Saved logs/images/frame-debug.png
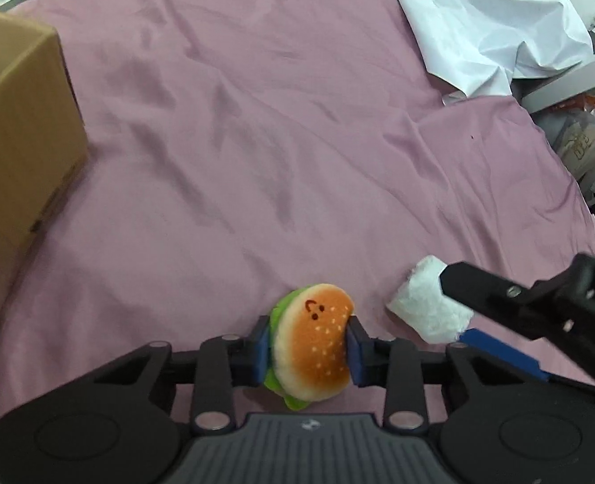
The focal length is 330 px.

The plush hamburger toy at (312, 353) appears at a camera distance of 13 cm.
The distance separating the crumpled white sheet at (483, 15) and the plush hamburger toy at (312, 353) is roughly 58 cm.
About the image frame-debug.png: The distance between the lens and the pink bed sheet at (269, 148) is 19 cm.
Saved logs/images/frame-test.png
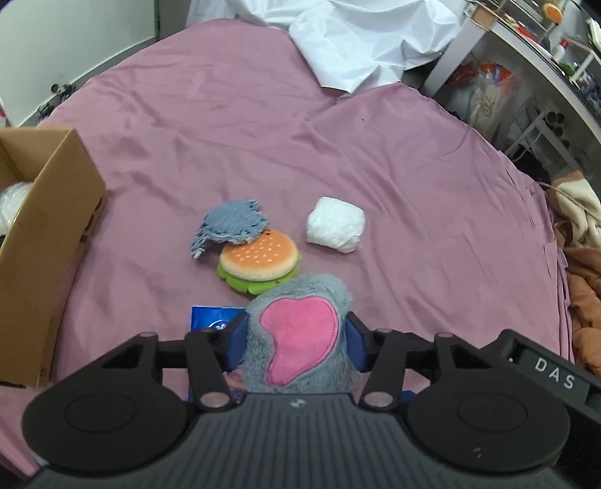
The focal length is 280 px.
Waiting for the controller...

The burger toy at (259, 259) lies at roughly 19 cm from the camera.
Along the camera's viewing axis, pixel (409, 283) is 23 cm out.
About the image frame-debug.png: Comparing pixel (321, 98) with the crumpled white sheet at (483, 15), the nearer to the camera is pixel (321, 98).
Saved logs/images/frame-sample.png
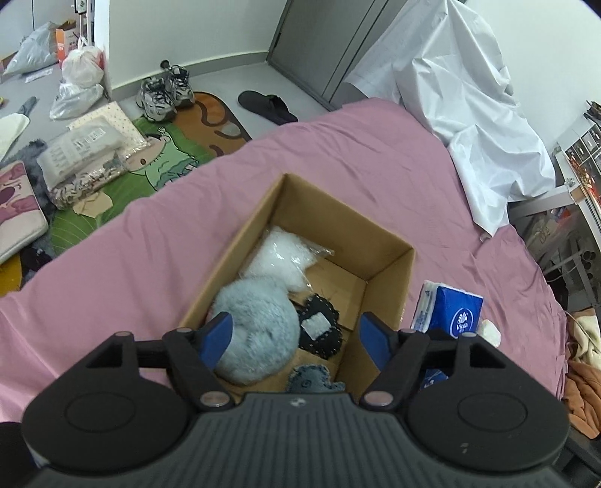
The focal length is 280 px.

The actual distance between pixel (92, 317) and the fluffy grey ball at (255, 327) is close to 17 cm.
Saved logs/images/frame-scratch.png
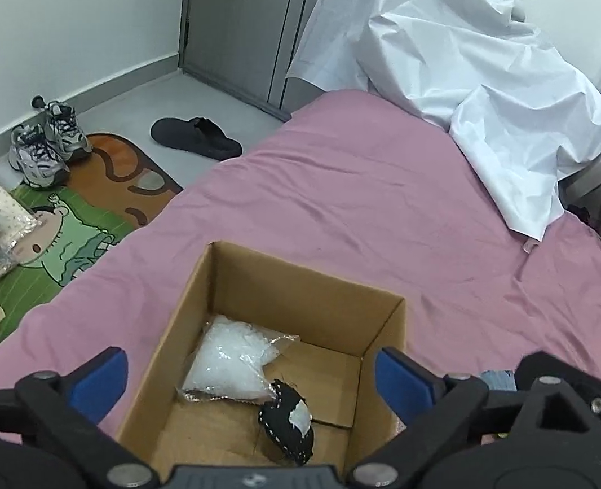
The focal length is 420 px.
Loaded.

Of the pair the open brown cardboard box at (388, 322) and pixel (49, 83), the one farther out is pixel (49, 83).
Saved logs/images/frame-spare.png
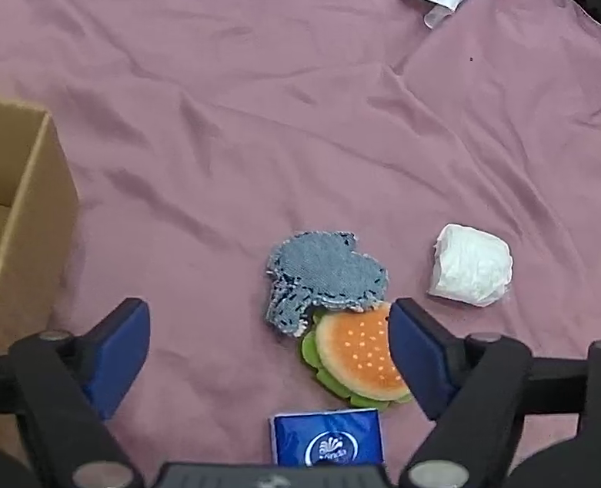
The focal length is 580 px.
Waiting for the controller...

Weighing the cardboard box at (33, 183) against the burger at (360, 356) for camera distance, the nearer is the cardboard box.
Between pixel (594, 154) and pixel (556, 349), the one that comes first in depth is pixel (556, 349).
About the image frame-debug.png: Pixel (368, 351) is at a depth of 11 cm.
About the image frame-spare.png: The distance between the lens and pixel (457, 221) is 35 cm.
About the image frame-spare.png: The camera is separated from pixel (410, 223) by 34 cm.
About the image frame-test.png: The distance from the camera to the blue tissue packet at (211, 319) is 18 cm.
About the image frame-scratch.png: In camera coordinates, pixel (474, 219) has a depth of 53 cm.
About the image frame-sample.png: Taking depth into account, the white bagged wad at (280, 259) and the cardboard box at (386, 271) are 12 cm apart.
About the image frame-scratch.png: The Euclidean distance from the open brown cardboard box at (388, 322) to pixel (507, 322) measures 20 cm.
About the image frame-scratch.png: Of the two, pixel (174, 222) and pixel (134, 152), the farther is pixel (134, 152).
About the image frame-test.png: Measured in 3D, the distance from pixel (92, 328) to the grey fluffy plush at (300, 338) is 18 cm.
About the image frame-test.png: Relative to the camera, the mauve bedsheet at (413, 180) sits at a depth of 30 cm.
